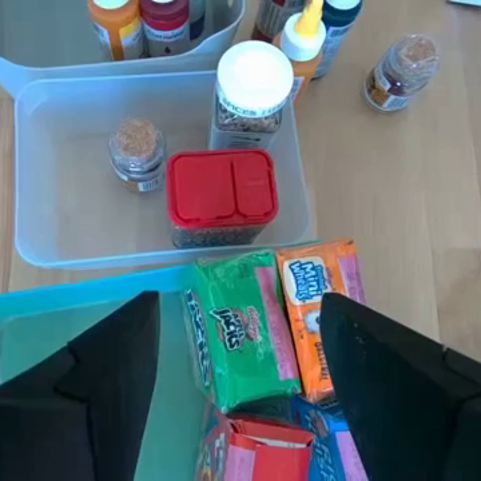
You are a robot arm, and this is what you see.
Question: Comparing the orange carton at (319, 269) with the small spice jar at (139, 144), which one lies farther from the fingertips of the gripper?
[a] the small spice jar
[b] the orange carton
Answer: [a] the small spice jar

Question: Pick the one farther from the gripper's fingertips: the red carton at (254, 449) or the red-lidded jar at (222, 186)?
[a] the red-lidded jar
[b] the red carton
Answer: [a] the red-lidded jar

